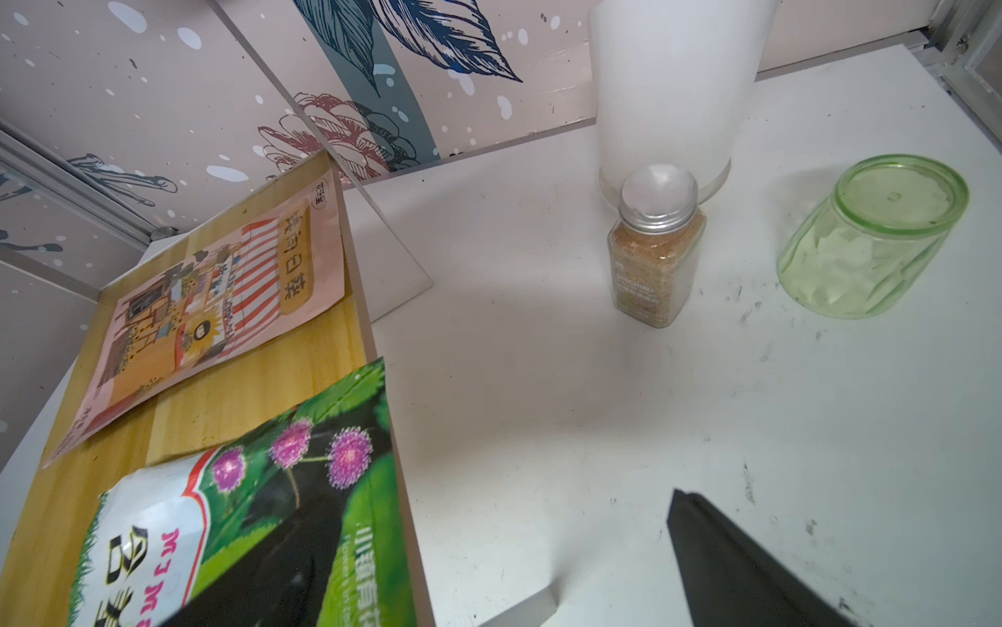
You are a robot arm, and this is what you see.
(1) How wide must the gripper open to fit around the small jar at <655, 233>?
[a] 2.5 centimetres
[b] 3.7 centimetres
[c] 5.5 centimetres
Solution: c
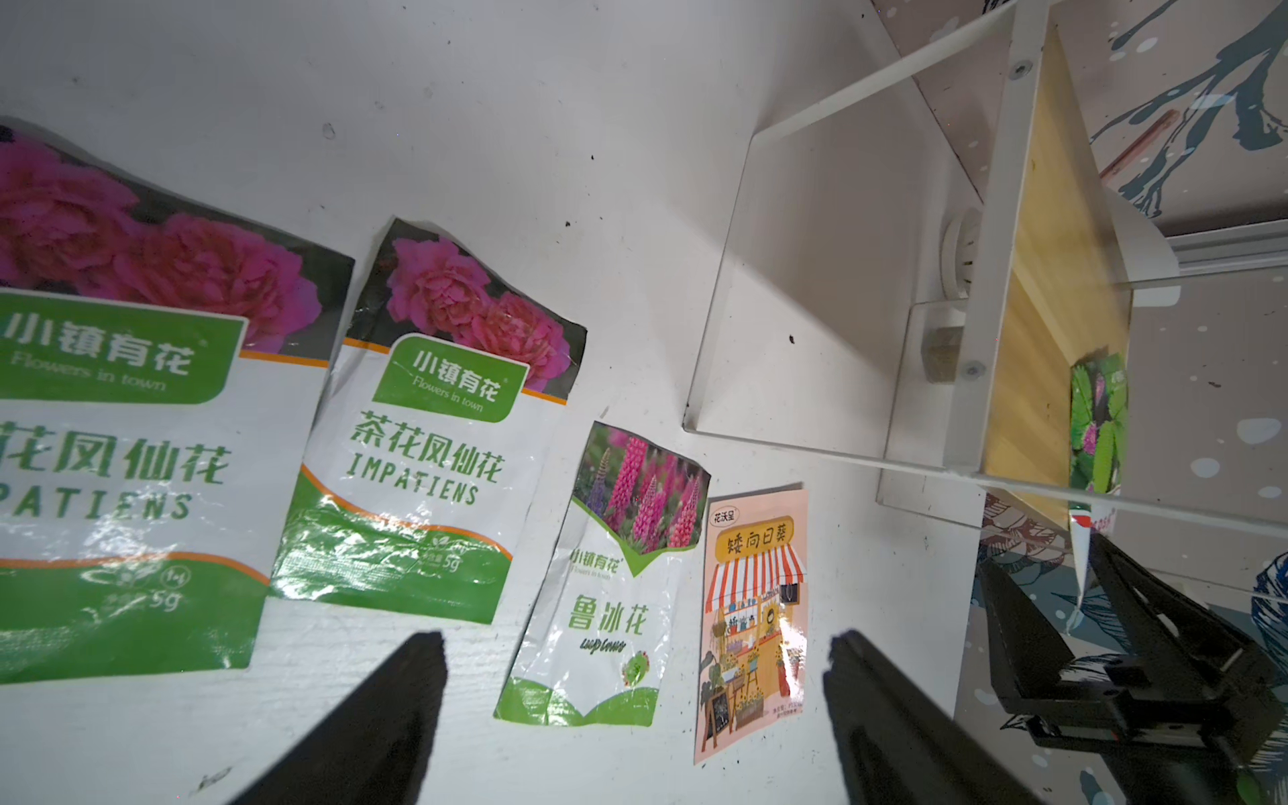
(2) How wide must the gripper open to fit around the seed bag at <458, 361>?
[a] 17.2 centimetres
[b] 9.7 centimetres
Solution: b
